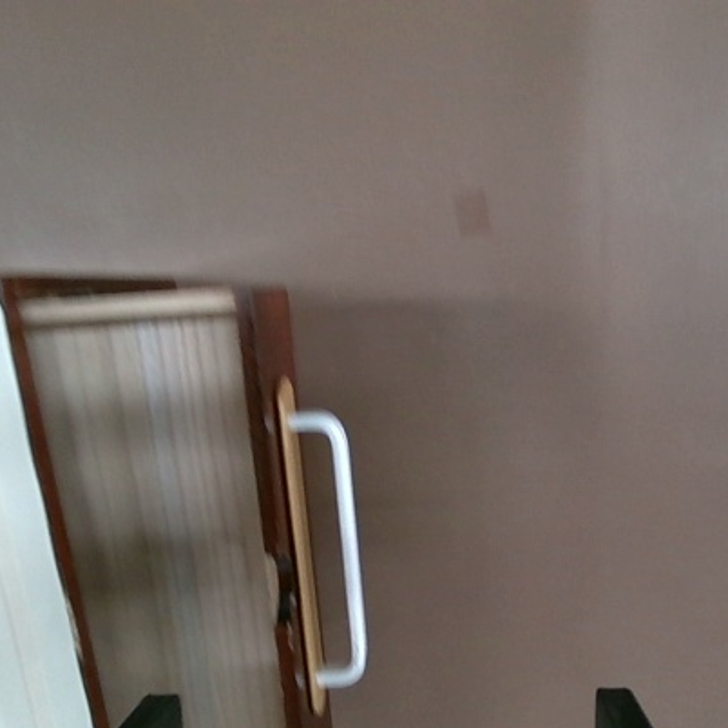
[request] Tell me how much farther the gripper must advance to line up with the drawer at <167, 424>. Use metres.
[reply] Approx. 0.269 m.
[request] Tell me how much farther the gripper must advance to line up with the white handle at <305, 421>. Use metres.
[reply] Approx. 0.244 m.
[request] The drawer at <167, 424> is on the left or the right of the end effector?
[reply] Left.
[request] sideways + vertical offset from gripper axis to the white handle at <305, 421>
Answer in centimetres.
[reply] 6.1 cm to the left, then 2.6 cm up.
